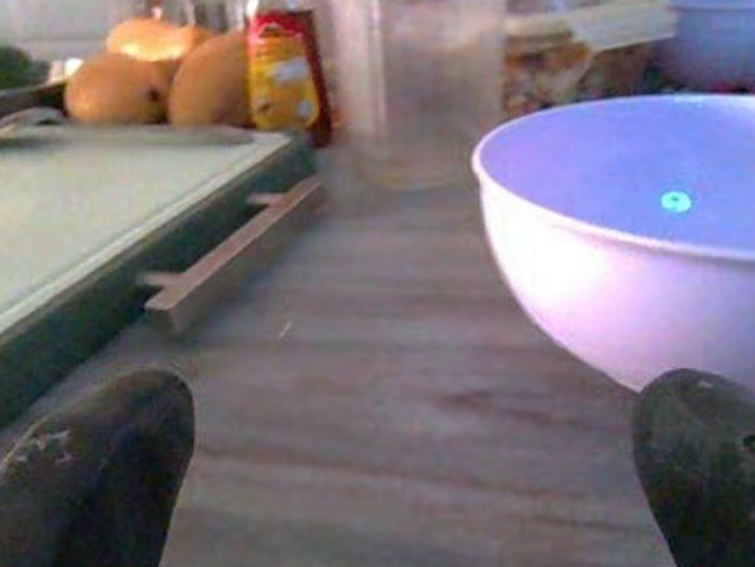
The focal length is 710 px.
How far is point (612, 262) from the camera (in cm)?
15.0
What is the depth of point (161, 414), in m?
0.09
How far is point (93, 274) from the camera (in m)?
0.25
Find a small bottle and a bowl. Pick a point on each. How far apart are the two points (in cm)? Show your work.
Small bottle: at (288, 98), depth ~ 42.1 cm
Bowl: at (672, 227), depth ~ 24.0 cm
Difference across the image ~ 19.1 cm
Depth difference = 42.1 - 24.0 = 18.1 cm
Total distance = sqrt(difference across the image**2 + depth difference**2) = sqrt(19.1**2 + 18.1**2) = 26.3 cm
